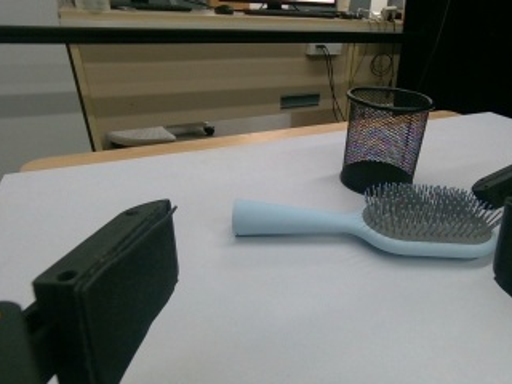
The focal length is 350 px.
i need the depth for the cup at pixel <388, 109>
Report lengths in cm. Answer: 32 centimeters
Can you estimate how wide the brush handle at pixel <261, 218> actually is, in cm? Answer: 2 centimeters
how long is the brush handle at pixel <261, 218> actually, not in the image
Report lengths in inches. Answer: 4 inches
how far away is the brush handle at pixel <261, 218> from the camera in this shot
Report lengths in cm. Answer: 29 centimeters
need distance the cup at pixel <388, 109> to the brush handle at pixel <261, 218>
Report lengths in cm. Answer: 16 centimeters
